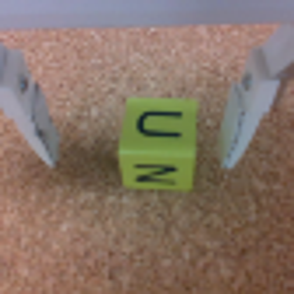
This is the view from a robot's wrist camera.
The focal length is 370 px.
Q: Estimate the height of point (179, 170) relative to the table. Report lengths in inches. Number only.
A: 0.8
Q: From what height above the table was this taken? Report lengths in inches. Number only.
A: 6.8
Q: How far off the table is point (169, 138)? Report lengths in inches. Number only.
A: 1.4
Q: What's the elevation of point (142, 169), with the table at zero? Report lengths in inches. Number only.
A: 0.8
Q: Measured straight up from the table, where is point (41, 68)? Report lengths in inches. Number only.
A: 0.0
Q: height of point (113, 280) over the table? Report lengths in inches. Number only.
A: 0.0
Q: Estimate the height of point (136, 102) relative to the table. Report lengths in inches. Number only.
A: 1.3
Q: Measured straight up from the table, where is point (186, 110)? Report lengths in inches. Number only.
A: 1.3
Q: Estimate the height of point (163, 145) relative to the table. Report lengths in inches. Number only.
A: 1.4
